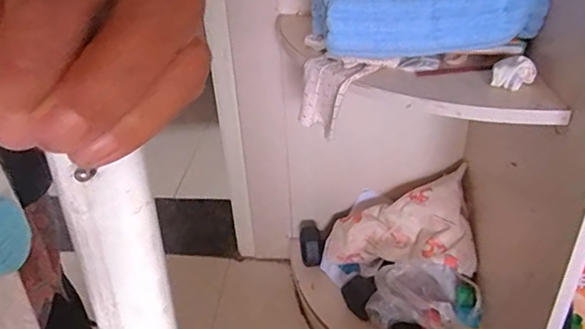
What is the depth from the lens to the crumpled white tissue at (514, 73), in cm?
76.2
